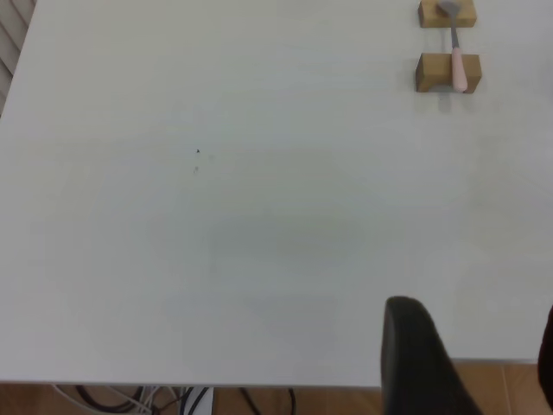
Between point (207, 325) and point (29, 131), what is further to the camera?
point (29, 131)

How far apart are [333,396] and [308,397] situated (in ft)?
0.179

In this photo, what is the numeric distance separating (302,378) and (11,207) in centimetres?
32.7

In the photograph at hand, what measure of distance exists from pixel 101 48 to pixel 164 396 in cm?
81.2

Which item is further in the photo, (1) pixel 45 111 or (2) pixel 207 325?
(1) pixel 45 111

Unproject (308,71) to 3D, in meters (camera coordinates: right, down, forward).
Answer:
(0.029, -0.158, 0.588)

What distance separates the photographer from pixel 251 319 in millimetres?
470

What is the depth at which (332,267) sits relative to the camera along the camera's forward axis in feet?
1.605

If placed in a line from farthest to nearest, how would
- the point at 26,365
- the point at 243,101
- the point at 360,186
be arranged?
the point at 243,101
the point at 360,186
the point at 26,365

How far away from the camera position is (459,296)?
18.70 inches

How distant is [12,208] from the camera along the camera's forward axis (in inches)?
20.60

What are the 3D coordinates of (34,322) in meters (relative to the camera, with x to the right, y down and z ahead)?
(-0.220, 0.097, 0.474)

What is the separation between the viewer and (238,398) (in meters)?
1.172

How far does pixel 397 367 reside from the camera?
0.095 m

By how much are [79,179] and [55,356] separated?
175 mm

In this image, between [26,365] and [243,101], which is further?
[243,101]

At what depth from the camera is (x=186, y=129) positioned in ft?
1.834

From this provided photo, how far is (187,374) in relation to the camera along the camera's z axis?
0.452m

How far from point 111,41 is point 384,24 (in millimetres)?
315

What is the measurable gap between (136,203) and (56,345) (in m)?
0.147

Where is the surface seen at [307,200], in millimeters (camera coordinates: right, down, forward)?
(25, -13, 520)

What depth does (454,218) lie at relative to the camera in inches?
20.00

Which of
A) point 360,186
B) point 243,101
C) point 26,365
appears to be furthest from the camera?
point 243,101
